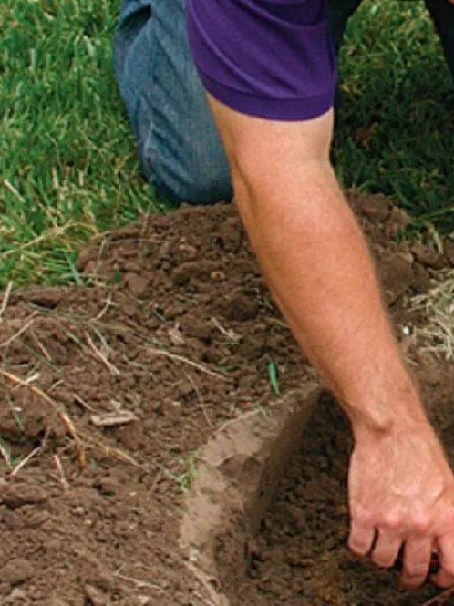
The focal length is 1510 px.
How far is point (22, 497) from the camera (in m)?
2.369
